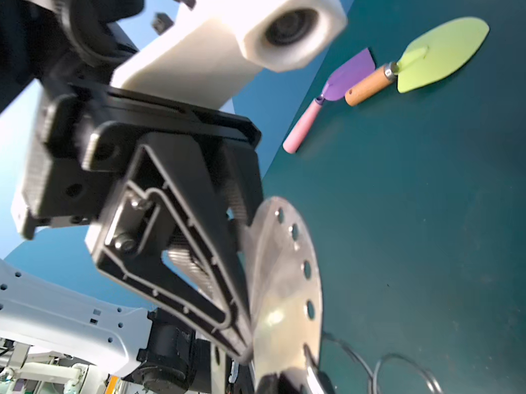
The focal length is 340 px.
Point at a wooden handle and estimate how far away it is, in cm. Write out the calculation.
Position in the image: (372, 85)
Edges: (347, 103), (386, 74)
Size in the image = √((386 − 347)² + (103 − 74)²) = 49 px
Physical size ≈ 6.5 cm
Depth = focal length × physical size ÷ size in the image = 340 × 6.5 ÷ 49 = 45.1 cm
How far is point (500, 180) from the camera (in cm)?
26.0
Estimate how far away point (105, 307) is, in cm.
39.5
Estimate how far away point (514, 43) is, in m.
0.295
